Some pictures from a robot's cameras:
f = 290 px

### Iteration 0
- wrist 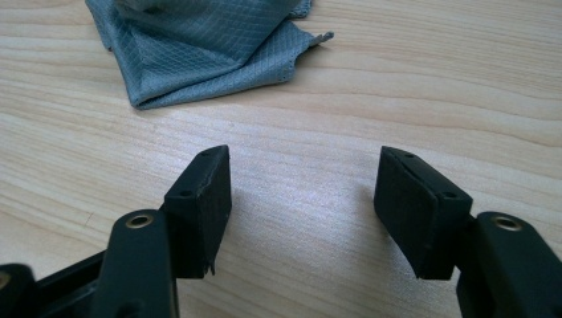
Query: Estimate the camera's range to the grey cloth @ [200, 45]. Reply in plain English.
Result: That's 13.7 cm.
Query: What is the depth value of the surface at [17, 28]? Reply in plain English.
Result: 15.7 cm, roughly.
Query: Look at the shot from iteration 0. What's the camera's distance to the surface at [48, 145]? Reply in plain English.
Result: Roughly 12.0 cm from the viewpoint.

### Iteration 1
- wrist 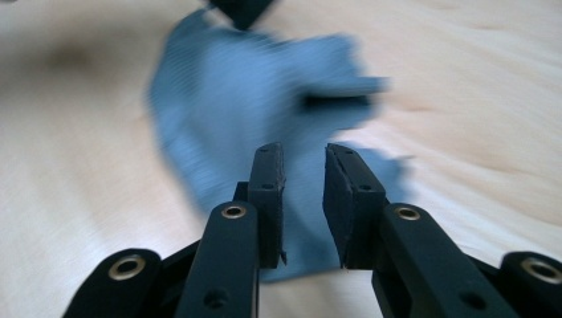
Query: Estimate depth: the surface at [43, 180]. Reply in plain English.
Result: Depth: 14.6 cm.

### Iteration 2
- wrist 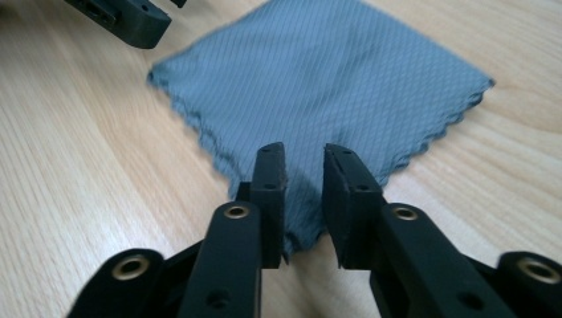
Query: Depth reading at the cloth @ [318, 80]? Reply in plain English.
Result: It's roughly 13.6 cm from the lens.
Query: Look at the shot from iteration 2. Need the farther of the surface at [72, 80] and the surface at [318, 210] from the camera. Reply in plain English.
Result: Probably the surface at [72, 80].
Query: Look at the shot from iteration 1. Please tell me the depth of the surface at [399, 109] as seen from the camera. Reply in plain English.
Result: It's roughly 16.3 cm from the lens.
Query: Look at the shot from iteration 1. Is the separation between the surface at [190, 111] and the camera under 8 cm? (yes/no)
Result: no
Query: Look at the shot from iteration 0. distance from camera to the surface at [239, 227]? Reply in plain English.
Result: The camera is 10.3 cm from the surface at [239, 227].
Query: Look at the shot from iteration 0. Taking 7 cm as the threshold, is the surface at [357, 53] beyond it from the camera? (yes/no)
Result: yes
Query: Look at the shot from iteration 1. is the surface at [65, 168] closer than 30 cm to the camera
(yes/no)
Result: yes
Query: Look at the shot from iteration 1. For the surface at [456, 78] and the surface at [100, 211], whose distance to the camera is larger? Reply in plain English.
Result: I think the surface at [456, 78].
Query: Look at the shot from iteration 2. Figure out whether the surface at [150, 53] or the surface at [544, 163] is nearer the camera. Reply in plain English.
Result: The surface at [544, 163], it seems.
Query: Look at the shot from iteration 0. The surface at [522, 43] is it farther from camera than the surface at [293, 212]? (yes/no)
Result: yes
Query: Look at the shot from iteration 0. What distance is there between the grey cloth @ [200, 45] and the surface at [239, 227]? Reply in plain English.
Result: Close to 8.8 cm.
